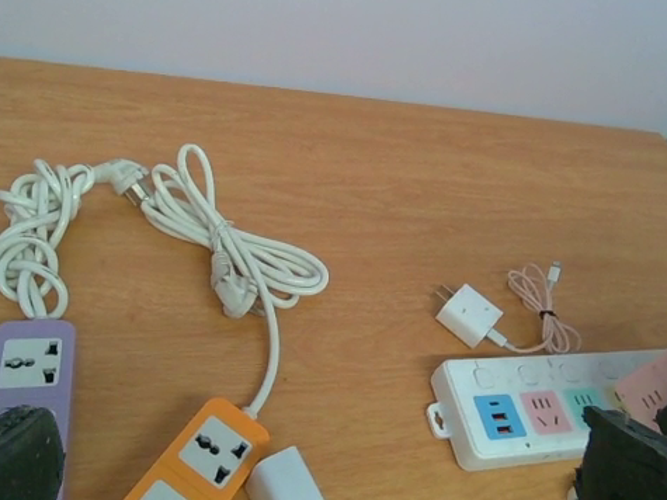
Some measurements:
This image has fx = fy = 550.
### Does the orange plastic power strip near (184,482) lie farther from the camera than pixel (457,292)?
Nope

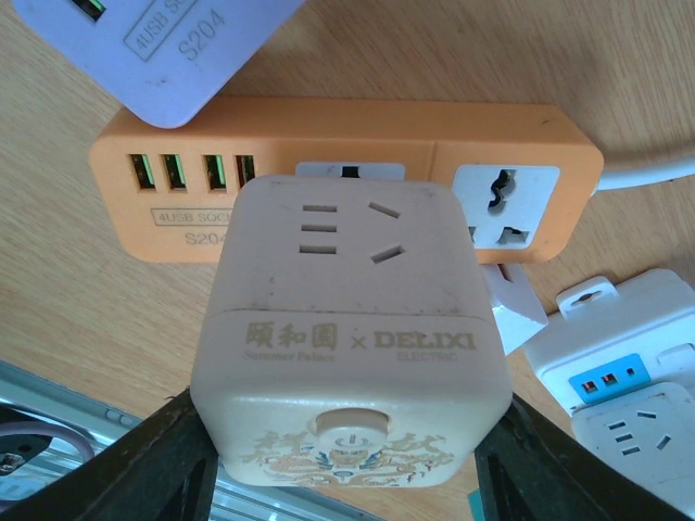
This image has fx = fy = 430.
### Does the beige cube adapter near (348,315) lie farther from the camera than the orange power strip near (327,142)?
Nope

